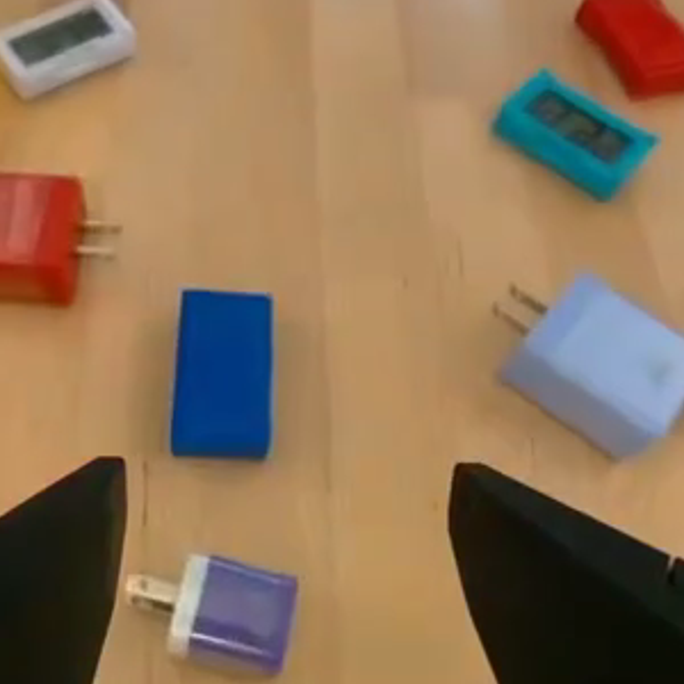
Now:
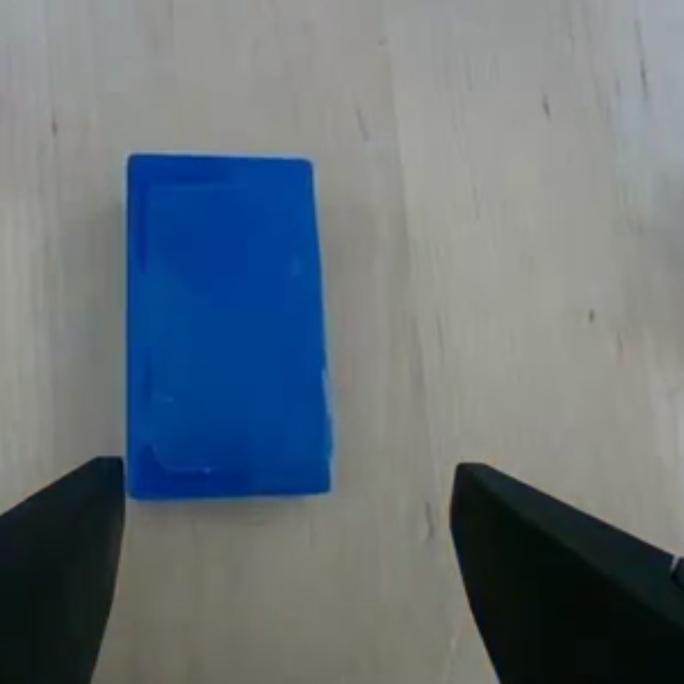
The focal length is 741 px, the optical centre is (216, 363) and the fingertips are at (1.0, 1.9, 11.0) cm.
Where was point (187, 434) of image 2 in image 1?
[199, 426]
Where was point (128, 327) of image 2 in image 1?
[175, 369]
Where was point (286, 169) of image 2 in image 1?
[258, 299]
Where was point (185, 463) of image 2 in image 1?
[197, 441]
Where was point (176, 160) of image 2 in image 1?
[205, 293]
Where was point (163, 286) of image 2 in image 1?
[193, 354]
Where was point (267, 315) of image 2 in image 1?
[242, 367]
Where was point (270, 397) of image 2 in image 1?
[240, 406]
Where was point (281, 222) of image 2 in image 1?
[253, 325]
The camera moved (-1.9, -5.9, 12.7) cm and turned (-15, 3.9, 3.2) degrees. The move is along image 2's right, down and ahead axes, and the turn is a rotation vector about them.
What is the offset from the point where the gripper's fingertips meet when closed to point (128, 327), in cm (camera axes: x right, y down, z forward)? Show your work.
Same point in image 1: (175, 369)
Lens distortion: small
With the camera's turn undone = (175, 369) rotated by (15, -3.9, -3.2) degrees = (117, 174)
Parallax in y = 174 − 327 = -153 px
Pixels from centre = 174 − 363 = -189 px
Depth = (focal length × move down − pixels from centre × move ahead) ÷ parallax = (741 × (-5.9) − (-189) × 12.7) ÷ (-153) = (-4371.9 − (-2400.3)) ÷ (-153) = -1971.6 ÷ (-153) = 12.9 cm
Right of the camera = (x − centre x) × depth ÷ focal length = (128 − 216) × 12.9 ÷ 741 = -1.5 cm
Down from the camera = (y − centre y) × depth ÷ focal length = (327 − 363) × 12.9 ÷ 741 = -0.6 cm
From the fingertips = (right, down, depth) − fingertips = (-1.5, -0.6, 12.9) − (1.0, 1.9, 11.0) = (-2.5, -2.5, 1.9) cm
Between the fingers? no
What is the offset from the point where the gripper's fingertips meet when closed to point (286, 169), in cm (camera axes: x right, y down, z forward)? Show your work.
Same point in image 1: (258, 299)
Lens distortion: small
With the camera's turn undone = (258, 299) rotated by (15, -3.9, -3.2) degrees = (199, 94)
Parallax in x = 199 − 286 = -87 px
Pixels from centre = 199 − 216 = -17 px
Depth = (focal length × move right − pixels from centre × move ahead) ÷ parallax = (741 × (-1.9) − (-17) × 12.7) ÷ (-87) = (-1407.9 − (-215.9)) ÷ (-87) = -1192 ÷ (-87) = 13.7 cm
Right of the camera = (x − centre x) × depth ÷ focal length = (286 − 216) × 13.7 ÷ 741 = 1.3 cm
Down from the camera = (y − centre y) × depth ÷ focal length = (169 − 363) × 13.7 ÷ 741 = -3.6 cm
From the fingertips = (right, down, depth) − fingertips = (1.3, -3.6, 13.7) − (1.0, 1.9, 11.0) = (0.3, -5.5, 2.7) cm
Between the fingers? no
